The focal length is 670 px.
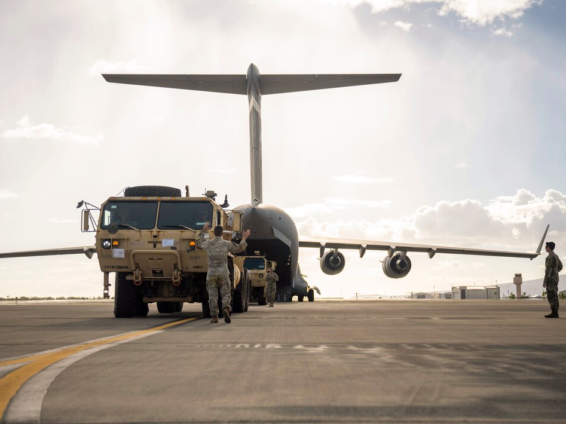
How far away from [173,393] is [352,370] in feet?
5.08

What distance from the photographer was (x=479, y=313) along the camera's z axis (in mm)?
16623

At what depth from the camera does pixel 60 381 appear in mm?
4538

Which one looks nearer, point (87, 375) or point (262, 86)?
point (87, 375)

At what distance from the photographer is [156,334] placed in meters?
9.03

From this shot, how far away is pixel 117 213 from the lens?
1434 centimetres

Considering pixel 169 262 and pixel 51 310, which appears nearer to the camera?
pixel 169 262

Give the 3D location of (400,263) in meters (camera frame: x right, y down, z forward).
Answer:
(6.21, 2.71, 35.77)

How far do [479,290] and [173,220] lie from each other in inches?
2099

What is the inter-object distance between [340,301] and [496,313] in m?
20.7

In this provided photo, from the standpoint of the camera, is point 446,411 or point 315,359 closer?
point 446,411

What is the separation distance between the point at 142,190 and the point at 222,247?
4.32m

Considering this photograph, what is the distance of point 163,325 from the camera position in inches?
451

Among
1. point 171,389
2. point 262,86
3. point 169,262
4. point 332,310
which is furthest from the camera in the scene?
point 262,86

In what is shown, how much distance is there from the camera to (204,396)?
12.8 feet

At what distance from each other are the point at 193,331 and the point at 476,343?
4.25 m

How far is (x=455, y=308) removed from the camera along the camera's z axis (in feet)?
70.8

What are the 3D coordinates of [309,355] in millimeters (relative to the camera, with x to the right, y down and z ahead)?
(243, 1301, 6106)

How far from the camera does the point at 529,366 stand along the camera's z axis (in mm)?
5334

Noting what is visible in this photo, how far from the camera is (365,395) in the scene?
3921 mm

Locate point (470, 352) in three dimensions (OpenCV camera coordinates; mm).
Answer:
(1769, 1331, 6384)

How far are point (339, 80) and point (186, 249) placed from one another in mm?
23248

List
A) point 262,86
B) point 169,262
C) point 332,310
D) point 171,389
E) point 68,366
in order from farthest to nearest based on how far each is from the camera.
point 262,86
point 332,310
point 169,262
point 68,366
point 171,389
